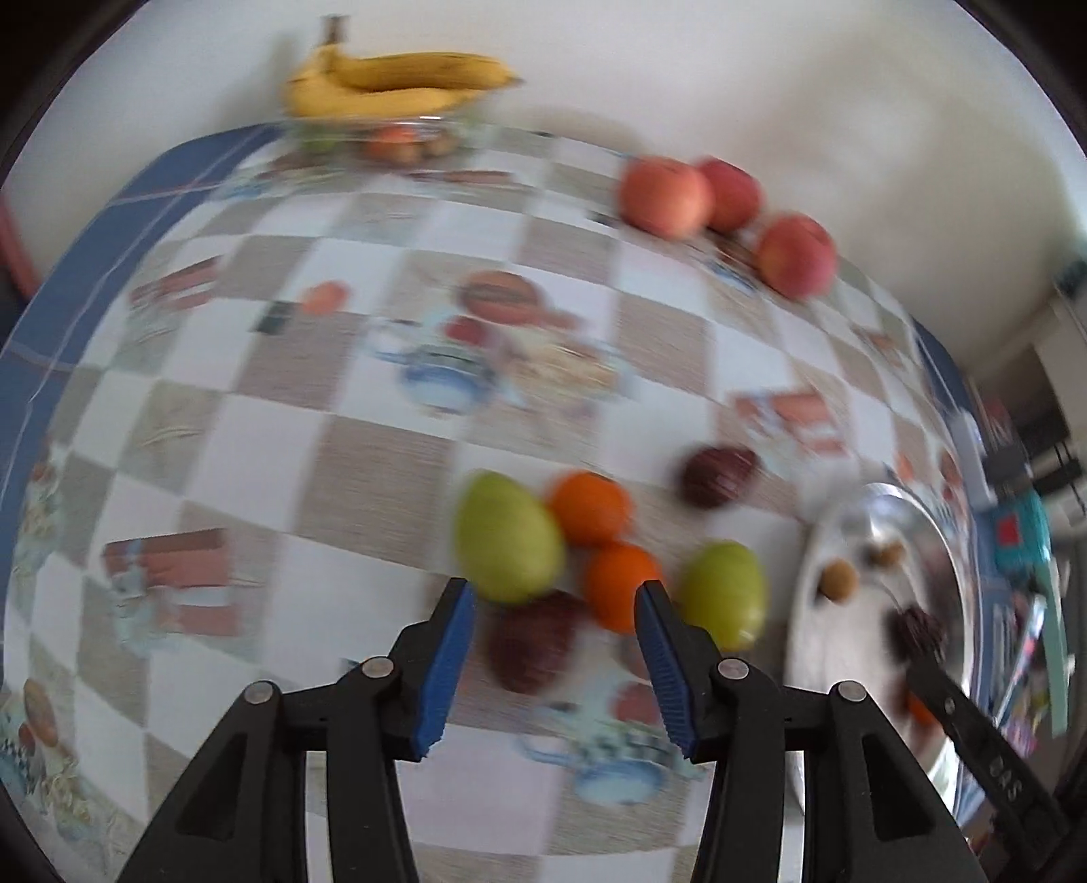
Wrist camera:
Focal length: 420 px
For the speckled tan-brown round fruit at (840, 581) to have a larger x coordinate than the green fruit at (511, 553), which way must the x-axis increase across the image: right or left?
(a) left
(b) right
b
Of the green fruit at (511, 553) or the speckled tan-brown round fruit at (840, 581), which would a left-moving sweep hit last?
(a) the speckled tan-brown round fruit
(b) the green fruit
b
